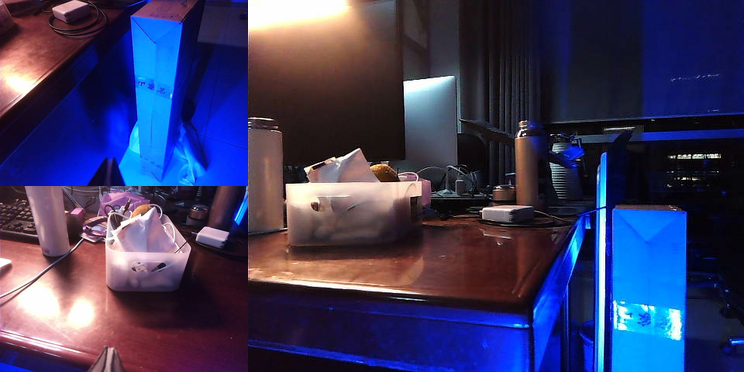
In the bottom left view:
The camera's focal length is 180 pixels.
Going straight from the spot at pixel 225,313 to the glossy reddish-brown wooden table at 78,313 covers 25.0 cm.
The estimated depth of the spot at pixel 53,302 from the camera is 30.3 cm.
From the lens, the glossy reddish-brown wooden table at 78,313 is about 28.5 cm away.
